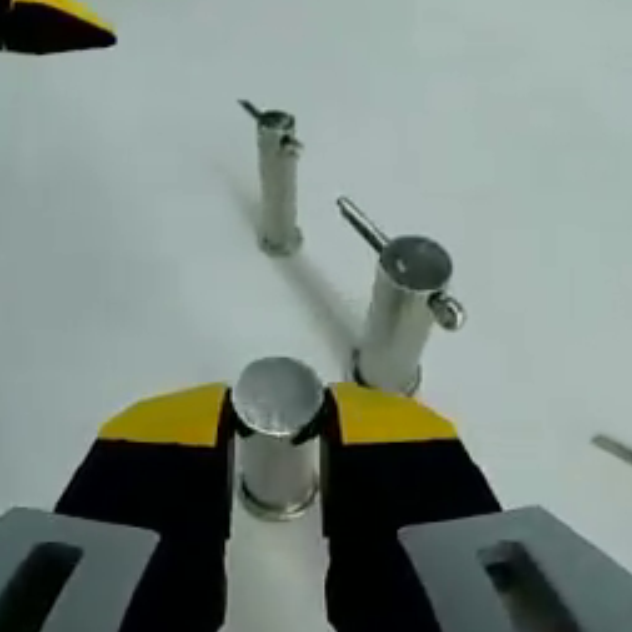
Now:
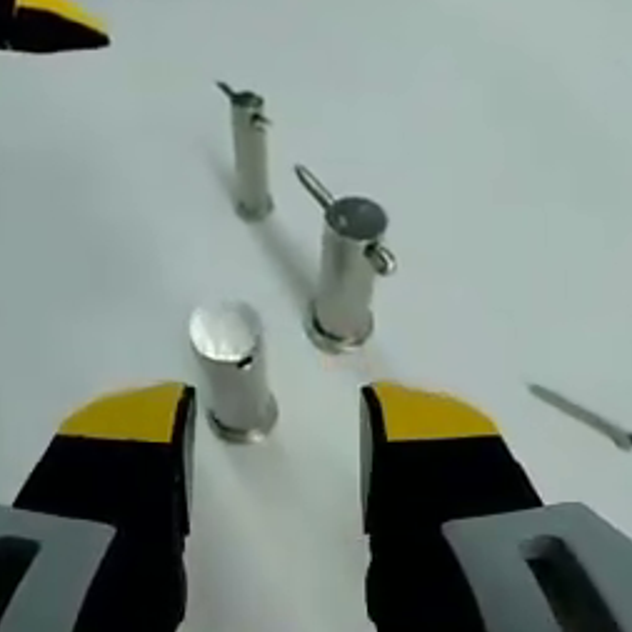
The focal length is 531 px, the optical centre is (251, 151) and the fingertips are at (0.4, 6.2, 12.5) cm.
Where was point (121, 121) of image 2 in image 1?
[130, 139]
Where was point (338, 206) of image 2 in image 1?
[394, 248]
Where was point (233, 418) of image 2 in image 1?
[272, 493]
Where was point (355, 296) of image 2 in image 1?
[407, 347]
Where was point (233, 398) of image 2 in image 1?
[275, 472]
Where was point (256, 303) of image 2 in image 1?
[303, 360]
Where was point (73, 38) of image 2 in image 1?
[76, 38]
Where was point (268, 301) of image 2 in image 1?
[307, 352]
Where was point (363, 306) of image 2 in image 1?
[414, 358]
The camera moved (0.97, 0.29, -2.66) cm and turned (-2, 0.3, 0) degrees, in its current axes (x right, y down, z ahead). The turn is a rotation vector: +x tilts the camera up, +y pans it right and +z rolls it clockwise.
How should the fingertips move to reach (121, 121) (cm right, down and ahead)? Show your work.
In image 1: (130, 139)
Lens distortion: small
Without the rotation = (130, 139) rotated by (2, -0.3, 0) degrees = (127, 120)
Shift in x = 127 - 121 = 6 px, too small to triangulate
Depth ≈ 30.5 cm
Right of the camera ≈ -7.6 cm
Down from the camera ≈ -1.8 cm
Offset = (right, down, depth) - fingertips = (-7.6, -1.8, 30.5) - (0.4, 6.2, 12.5) = (-8.0, -8.0, 18.0) cm
Would closing now pinch that exact spot? no
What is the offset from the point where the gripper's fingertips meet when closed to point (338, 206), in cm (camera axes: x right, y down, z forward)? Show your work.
In image 1: (394, 248)
Lens distortion: too large to triangulate
Depth ≈ 16.0 cm
Right of the camera = (x - centre x) × depth / focal length = (338 - 251) × 16.0 / 531 = 2.6 cm
Down from the camera = (y - centre y) × depth / focal length = (206 - 151) × 16.0 / 531 = 1.7 cm
Offset = (right, down, depth) - fingertips = (2.6, 1.7, 16.0) - (0.4, 6.2, 12.5) = (2.2, -4.5, 3.5) cm
Would closing now pinch that exact spot? no
